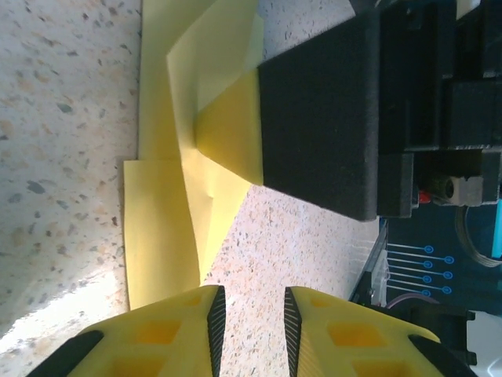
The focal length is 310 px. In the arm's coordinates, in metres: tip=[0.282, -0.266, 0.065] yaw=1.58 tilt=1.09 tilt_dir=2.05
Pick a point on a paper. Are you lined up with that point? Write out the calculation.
Paper: at (166, 220)
Going straight down, the gripper lands at: (136, 269)
Error right in the image ≈ 0.013 m
Error up in the image ≈ 0.019 m
Image right, in the arm's axes = (cos(yaw), sin(yaw)) = (cos(1.58), sin(1.58)) = (-0.009, 1.000)
Image up, in the arm's axes = (-sin(yaw), cos(yaw)) = (-1.000, -0.009)
Move = error right * image right + error up * image up = 0.013 * (-0.009, 1.000) + 0.019 * (-1.000, -0.009) = (-0.019, 0.013) m
Goal = tip + move = (0.282, -0.266) + (-0.019, 0.013) = (0.263, -0.253) m
Length of the move = sqrt((-0.019)^2 + 0.013^2) = 0.023 m
Lined up (within 0.02 m)? 0.023 >= 0.02, so no
